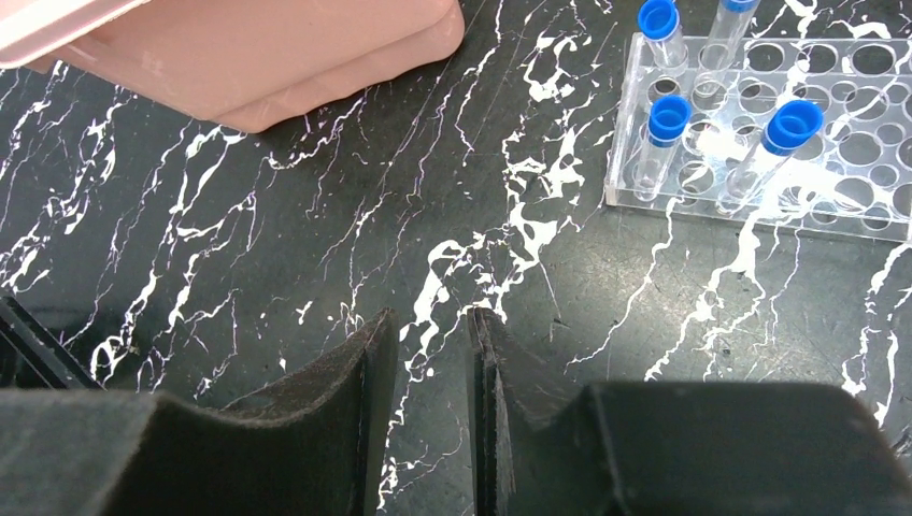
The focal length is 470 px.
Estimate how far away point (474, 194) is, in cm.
26.6
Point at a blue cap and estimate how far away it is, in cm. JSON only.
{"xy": [659, 22], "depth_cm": 16.6}
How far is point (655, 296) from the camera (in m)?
0.228
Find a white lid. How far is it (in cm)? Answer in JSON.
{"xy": [42, 24], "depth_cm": 17.7}
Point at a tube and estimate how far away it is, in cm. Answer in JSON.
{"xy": [669, 113], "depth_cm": 16.0}
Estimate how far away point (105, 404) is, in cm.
3.8
